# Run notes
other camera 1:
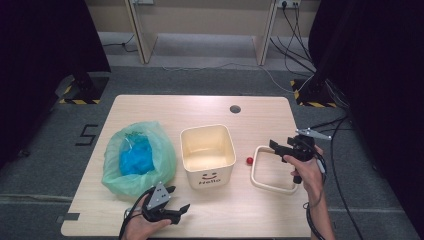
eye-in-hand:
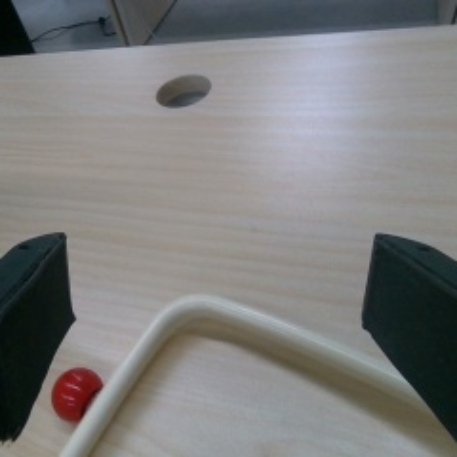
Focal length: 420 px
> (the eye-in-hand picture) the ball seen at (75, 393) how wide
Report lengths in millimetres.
approximately 19 mm
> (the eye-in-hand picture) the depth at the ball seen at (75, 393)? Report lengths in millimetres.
approximately 195 mm
